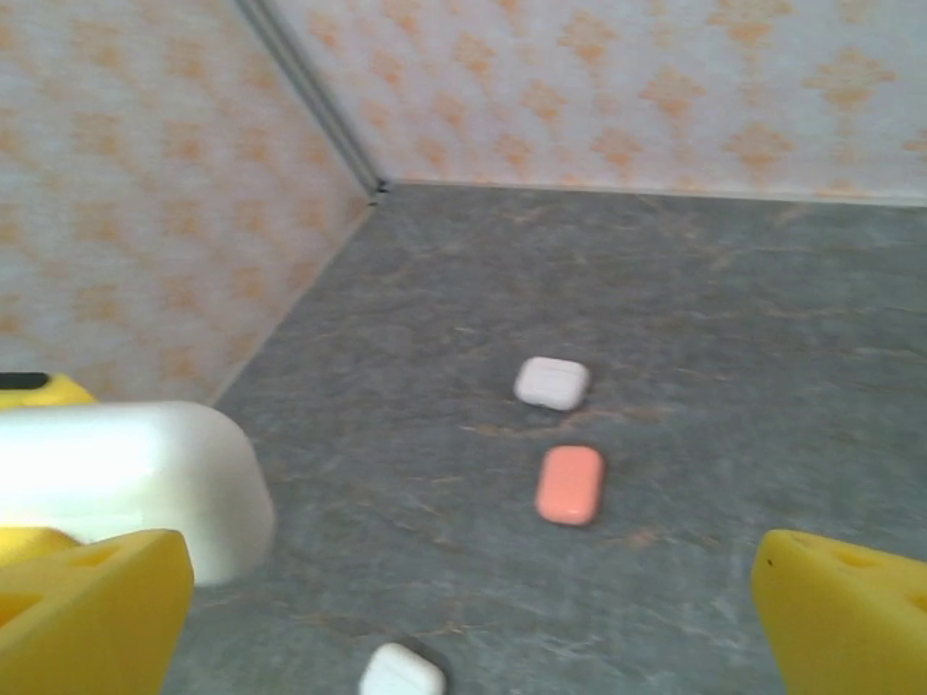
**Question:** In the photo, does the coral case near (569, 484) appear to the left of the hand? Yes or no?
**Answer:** no

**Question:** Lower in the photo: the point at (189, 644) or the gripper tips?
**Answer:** the point at (189, 644)

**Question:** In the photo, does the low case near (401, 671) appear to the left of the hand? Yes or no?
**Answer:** yes

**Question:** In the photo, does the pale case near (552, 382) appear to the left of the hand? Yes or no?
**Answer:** no

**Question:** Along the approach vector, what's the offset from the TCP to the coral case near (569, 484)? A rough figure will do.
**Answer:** 26 centimetres

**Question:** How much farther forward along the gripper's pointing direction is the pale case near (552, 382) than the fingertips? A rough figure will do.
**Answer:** 35 centimetres

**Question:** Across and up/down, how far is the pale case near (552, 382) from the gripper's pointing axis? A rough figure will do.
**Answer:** right: 7 centimetres; down: 17 centimetres

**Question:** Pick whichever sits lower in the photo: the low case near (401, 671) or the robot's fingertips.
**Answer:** the low case near (401, 671)

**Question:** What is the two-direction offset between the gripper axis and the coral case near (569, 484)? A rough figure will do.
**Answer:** right: 7 centimetres; down: 20 centimetres

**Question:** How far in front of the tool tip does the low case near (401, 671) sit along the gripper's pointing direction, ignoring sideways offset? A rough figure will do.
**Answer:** 18 centimetres

